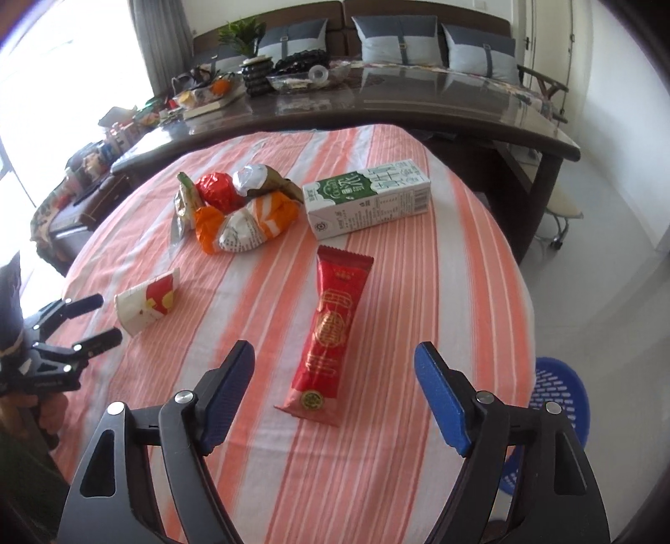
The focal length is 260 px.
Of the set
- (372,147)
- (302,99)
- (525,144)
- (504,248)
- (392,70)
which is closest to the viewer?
(504,248)

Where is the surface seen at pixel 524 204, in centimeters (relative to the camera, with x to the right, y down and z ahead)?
(53.4, -20.1, 54.7)

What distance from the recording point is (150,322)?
0.678ft

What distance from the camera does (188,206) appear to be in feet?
0.798

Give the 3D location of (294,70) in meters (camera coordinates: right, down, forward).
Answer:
(-0.101, -0.554, 0.521)

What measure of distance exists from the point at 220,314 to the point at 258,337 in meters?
0.046

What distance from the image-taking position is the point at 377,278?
210 millimetres

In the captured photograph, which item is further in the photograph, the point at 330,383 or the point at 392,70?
the point at 392,70

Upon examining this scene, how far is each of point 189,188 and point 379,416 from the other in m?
0.290

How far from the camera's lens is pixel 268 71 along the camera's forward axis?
1.901 ft

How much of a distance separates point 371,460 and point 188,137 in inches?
27.04

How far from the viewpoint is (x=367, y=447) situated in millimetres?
133

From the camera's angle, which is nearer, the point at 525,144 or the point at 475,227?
the point at 475,227

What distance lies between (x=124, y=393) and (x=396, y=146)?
44.3cm

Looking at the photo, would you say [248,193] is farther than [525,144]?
No

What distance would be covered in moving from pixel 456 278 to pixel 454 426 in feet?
0.495

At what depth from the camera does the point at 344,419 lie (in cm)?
14.9

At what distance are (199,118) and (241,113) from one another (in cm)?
19.5

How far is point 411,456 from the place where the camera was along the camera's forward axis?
12.5cm

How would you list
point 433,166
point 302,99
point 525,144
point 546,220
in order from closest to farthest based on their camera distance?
1. point 433,166
2. point 525,144
3. point 302,99
4. point 546,220

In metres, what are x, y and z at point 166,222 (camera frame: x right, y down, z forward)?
(-0.237, -0.078, 0.309)

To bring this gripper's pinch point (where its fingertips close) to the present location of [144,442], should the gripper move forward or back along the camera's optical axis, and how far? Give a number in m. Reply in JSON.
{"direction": "back", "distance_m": 0.074}

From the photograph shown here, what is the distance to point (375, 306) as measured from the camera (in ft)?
0.639

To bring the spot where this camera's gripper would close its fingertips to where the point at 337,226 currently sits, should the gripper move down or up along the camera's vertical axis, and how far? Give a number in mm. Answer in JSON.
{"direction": "up", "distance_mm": 84}

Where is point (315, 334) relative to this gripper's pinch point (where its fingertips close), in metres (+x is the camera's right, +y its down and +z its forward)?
(-0.011, -0.001, 0.025)

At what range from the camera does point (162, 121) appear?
0.690m

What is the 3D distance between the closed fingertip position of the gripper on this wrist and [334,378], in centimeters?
2.7
